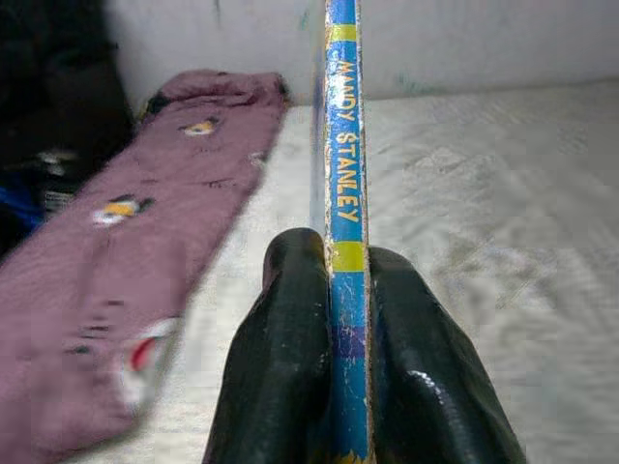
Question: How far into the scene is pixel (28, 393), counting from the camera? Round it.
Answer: 43cm

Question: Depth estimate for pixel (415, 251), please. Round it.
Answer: 65cm

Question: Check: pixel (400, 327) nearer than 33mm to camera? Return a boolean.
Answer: False

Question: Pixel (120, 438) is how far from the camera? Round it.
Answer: 43cm

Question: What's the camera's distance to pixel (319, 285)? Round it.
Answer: 7cm

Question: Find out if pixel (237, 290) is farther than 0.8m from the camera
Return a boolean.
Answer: False

